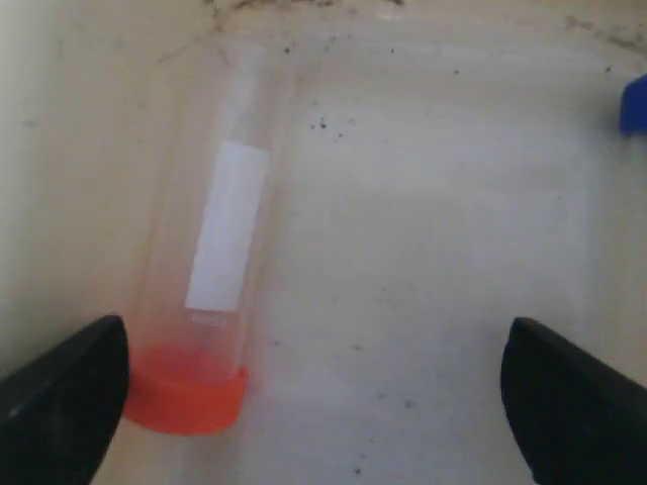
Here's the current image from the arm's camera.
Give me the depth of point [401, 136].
5.4 inches
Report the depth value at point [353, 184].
5.5 inches
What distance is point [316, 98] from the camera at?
5.6 inches
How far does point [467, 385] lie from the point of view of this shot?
5.3 inches
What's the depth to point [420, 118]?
5.4 inches
